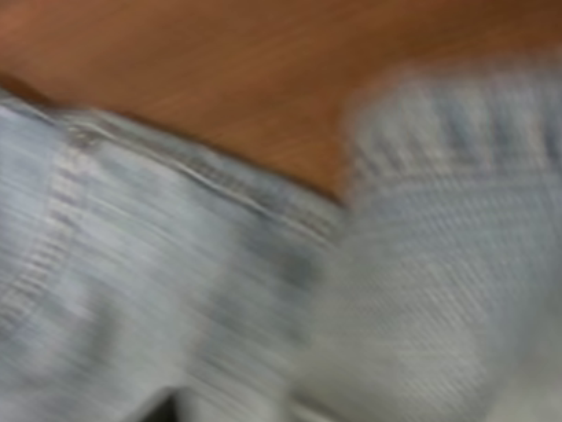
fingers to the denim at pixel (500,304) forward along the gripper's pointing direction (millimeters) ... 42
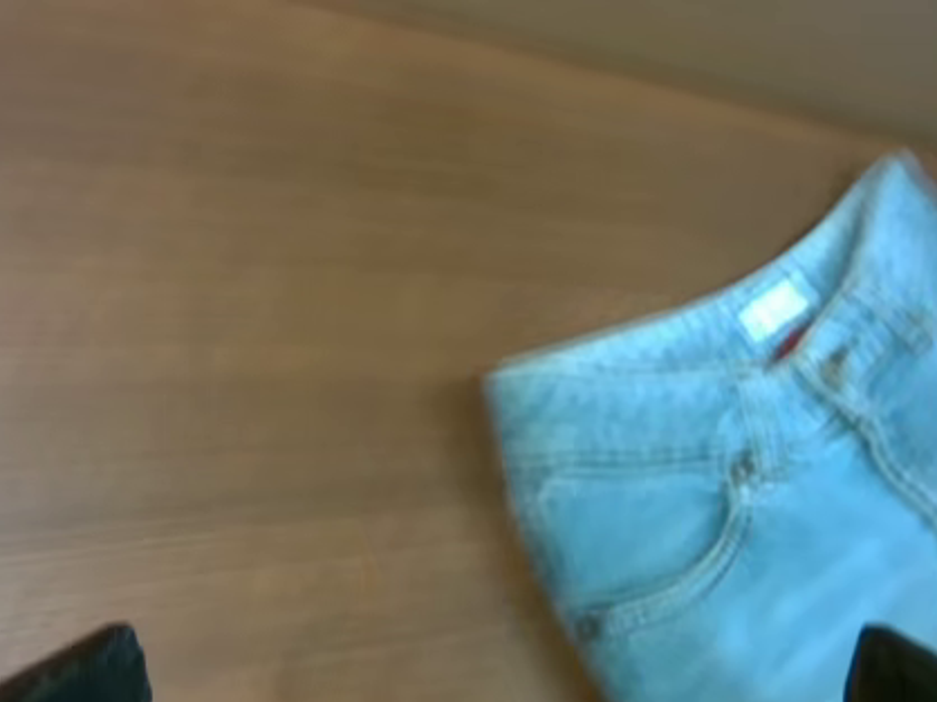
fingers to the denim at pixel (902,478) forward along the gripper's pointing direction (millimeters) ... 229
